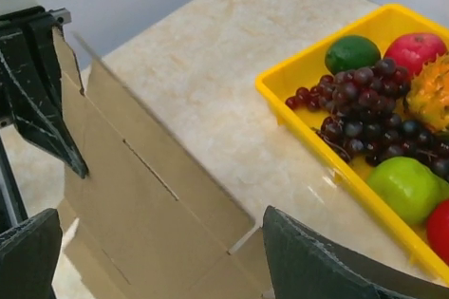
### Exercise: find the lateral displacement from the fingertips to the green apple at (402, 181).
My estimate is 0.249 m right.

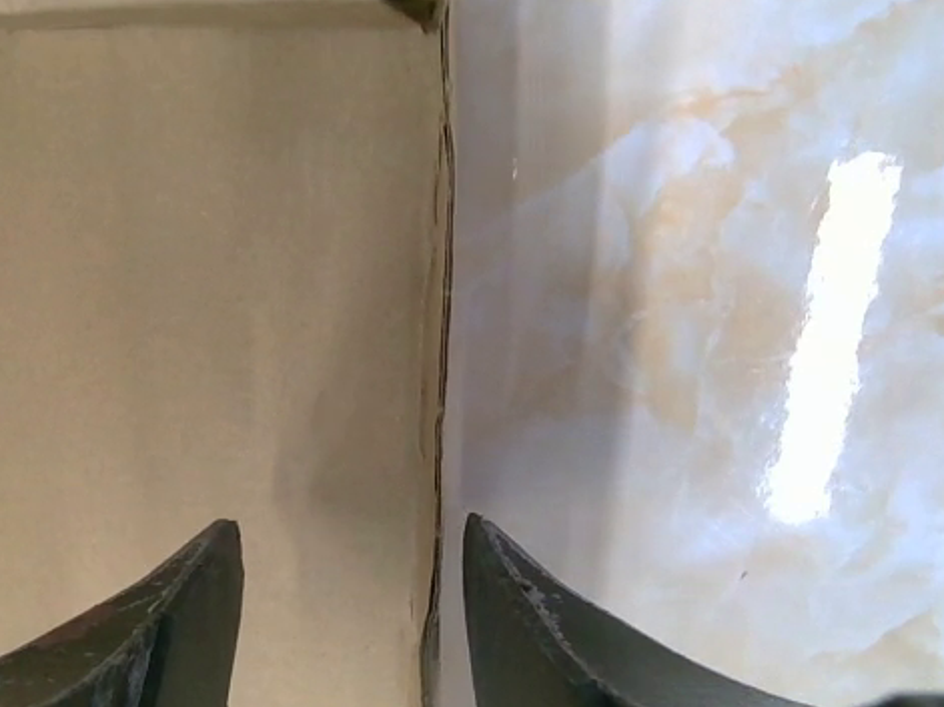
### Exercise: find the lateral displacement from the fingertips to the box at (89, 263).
My estimate is 0.055 m left.

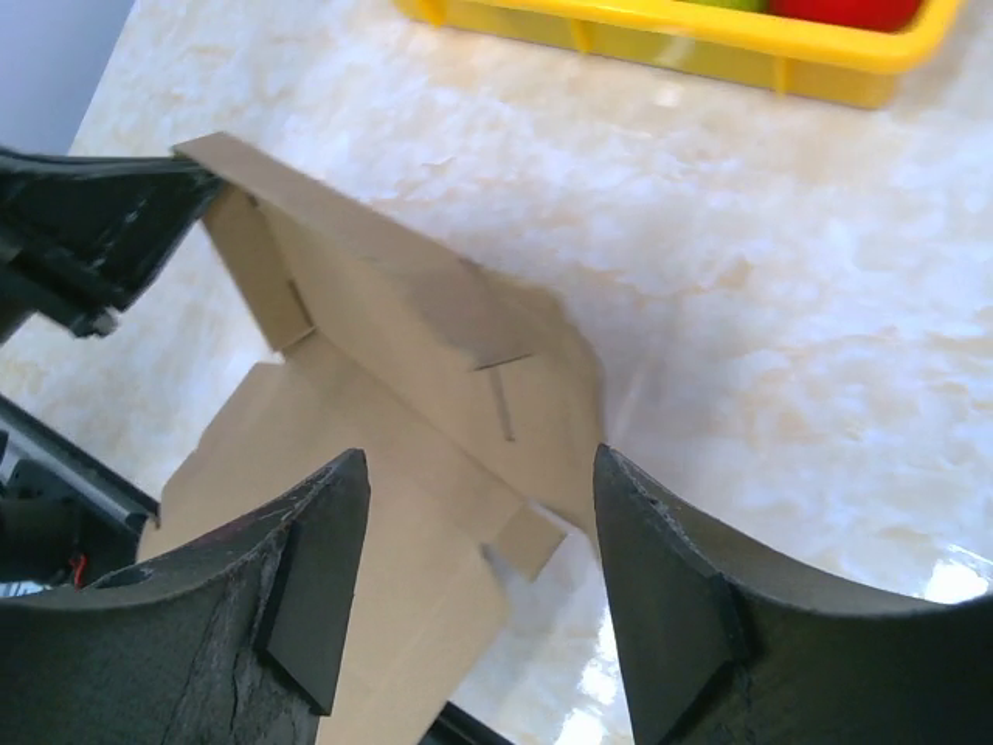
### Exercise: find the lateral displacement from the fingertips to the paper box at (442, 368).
My estimate is 0.020 m left.

